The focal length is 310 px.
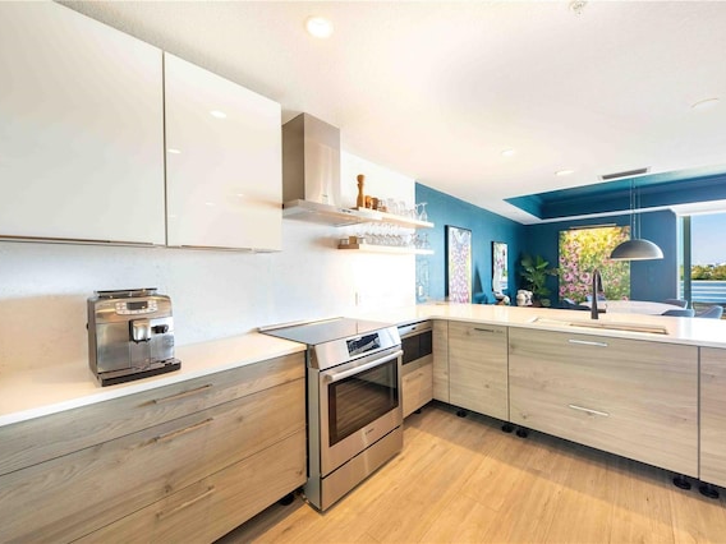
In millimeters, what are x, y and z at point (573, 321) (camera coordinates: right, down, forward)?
(1610, 376, 2346)

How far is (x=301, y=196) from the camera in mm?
2095

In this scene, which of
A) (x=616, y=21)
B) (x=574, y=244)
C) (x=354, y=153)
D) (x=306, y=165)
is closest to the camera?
(x=616, y=21)

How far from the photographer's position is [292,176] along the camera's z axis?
216 cm

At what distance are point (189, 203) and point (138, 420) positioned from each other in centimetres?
96

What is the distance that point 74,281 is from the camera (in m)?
1.49

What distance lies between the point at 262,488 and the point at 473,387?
5.76 ft

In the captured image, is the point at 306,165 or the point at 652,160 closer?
the point at 306,165

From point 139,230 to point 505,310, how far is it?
9.49ft

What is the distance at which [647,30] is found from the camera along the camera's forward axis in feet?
4.47

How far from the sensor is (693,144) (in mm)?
2580

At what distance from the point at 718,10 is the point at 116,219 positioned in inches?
104

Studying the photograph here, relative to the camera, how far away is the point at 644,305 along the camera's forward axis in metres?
4.14

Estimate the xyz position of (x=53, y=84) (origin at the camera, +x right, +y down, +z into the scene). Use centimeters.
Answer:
(-114, -69, 117)

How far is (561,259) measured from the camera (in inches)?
250

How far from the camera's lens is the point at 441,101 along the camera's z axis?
195 centimetres

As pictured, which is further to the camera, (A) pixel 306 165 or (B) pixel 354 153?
(B) pixel 354 153

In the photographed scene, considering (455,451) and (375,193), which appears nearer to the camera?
(455,451)

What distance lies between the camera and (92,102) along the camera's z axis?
4.12 feet

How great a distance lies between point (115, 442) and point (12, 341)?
70 cm

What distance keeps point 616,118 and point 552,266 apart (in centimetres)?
496

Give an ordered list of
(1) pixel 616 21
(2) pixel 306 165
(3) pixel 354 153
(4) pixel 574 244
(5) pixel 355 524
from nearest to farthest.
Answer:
(1) pixel 616 21
(5) pixel 355 524
(2) pixel 306 165
(3) pixel 354 153
(4) pixel 574 244

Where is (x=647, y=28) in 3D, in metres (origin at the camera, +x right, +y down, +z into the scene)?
(1.26, -1.08, 1.35)
